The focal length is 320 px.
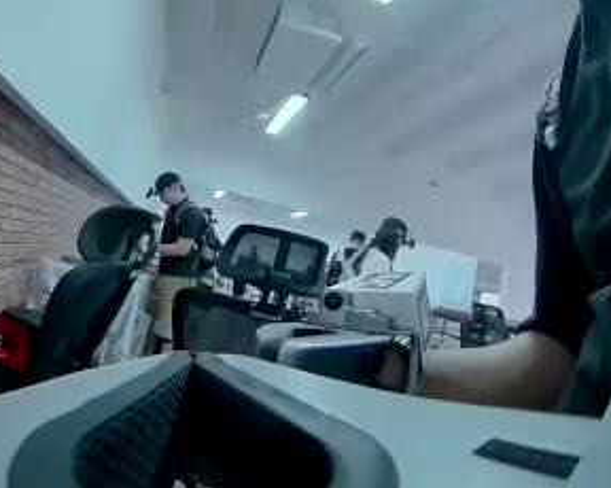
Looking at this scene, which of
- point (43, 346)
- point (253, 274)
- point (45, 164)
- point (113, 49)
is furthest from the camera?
point (113, 49)

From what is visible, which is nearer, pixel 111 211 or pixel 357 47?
pixel 111 211

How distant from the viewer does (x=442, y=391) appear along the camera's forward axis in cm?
29.7

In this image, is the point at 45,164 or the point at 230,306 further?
the point at 45,164

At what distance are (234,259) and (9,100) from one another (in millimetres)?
1030

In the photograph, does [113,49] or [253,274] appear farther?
[113,49]

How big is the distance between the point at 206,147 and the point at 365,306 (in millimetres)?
4939

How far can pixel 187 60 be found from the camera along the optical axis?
300.3 centimetres

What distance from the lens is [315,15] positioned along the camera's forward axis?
2.19 metres

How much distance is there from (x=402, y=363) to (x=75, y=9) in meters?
1.45

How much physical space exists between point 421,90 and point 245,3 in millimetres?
2077

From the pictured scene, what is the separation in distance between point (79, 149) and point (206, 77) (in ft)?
8.28

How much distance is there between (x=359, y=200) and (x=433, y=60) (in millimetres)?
2867

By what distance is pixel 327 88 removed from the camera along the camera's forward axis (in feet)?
10.19

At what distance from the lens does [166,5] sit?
2185mm

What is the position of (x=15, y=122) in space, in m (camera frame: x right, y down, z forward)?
(-1.092, -0.461, 0.834)

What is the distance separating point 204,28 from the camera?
2.53m

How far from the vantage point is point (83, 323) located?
61.4cm

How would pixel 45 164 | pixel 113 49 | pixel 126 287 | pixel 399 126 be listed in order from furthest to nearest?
pixel 399 126, pixel 113 49, pixel 45 164, pixel 126 287

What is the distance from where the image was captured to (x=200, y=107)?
391.3 centimetres

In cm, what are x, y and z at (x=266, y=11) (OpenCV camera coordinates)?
(-20.9, -198.6, 235.8)

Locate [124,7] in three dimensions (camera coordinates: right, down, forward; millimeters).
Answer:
(-922, -1334, 1284)

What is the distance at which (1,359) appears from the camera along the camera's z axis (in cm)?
91.5
